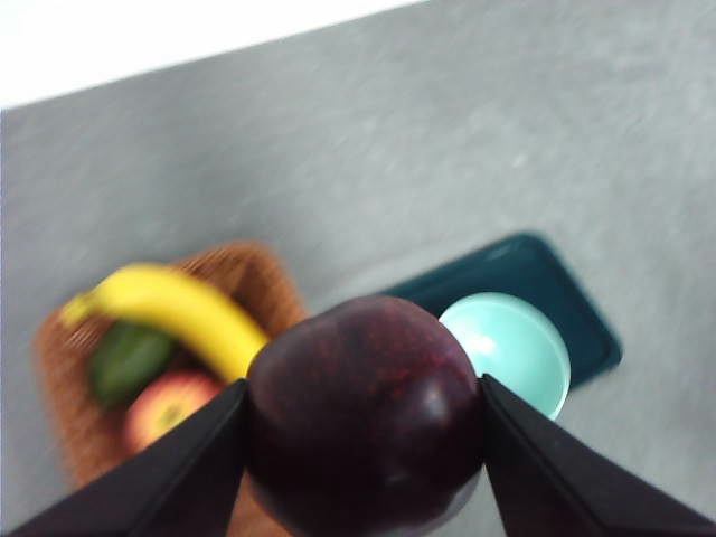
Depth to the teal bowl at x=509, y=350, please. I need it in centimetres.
The camera is 47.6 centimetres from the teal bowl at x=509, y=350.
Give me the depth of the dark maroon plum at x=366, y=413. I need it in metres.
Close to 0.094 metres.
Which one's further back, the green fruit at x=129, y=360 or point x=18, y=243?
Point x=18, y=243 is the farther one.
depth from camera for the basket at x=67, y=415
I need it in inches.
The depth is 14.7 inches.
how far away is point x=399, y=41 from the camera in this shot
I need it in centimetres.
Around 65.8 centimetres.
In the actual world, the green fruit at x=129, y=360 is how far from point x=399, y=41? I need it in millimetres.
It's about 505 millimetres.
